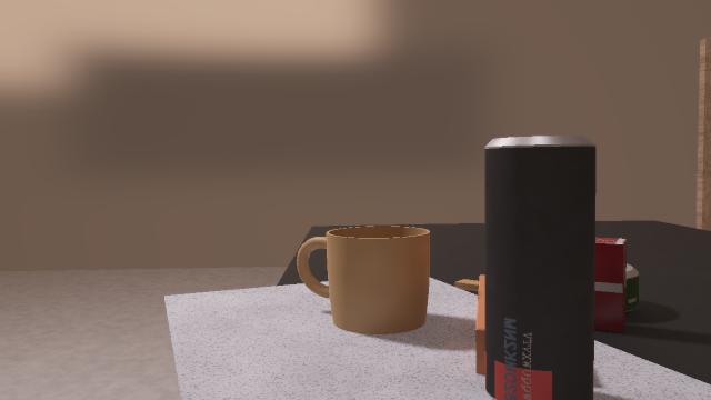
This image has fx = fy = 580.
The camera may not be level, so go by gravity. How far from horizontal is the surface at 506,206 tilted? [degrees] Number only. 90
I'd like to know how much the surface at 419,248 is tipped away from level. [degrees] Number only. 90
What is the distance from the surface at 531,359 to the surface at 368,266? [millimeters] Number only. 158
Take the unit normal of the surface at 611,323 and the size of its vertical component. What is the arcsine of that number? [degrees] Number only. 0
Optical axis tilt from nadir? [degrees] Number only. 86
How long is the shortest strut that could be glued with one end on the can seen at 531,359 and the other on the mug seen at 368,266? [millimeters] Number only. 105
